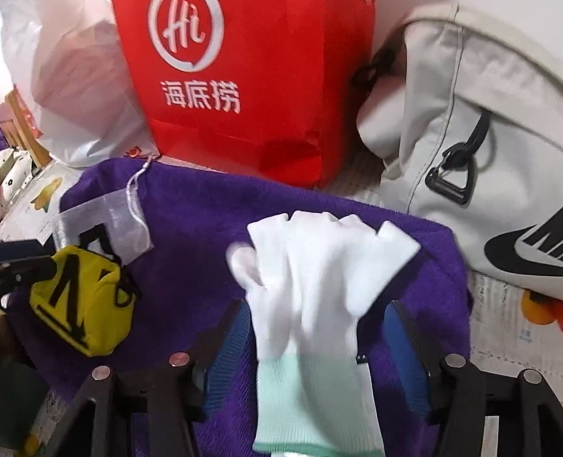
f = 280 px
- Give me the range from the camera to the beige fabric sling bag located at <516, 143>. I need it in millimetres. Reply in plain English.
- Maybe 115 millimetres.
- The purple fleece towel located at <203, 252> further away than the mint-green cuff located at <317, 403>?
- yes
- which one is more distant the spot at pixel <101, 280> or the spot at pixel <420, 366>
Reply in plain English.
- The spot at pixel <101, 280>, by depth.
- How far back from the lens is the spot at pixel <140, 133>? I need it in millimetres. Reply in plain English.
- I'd say 312 millimetres.
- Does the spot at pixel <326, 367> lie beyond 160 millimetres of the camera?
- no
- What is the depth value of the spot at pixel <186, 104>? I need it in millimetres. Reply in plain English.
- Around 228 millimetres.
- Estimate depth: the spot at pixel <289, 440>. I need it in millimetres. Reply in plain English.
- Maybe 118 millimetres.
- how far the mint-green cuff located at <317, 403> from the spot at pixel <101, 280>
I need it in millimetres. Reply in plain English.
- Just about 161 millimetres.
